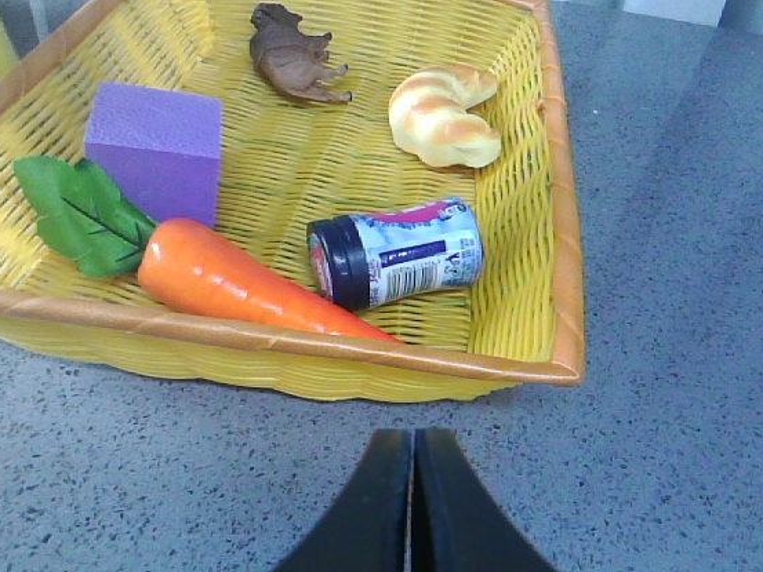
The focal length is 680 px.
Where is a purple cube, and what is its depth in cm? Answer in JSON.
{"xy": [156, 139], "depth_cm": 32.8}
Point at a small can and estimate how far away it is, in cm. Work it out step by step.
Pixel: (374, 259)
Edges: (315, 270), (477, 234)
Apparent size = √((477 - 315)² + (270 - 234)²) = 166 px
Physical size ≈ 8.2 cm
Distance from the camera = focal length × physical size / apparent size = 680 × 8.2 / 166 = 33.6 cm
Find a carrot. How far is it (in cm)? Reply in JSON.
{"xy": [192, 270], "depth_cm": 30.8}
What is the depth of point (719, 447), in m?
0.33
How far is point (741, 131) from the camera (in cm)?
54.9
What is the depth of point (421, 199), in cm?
42.7
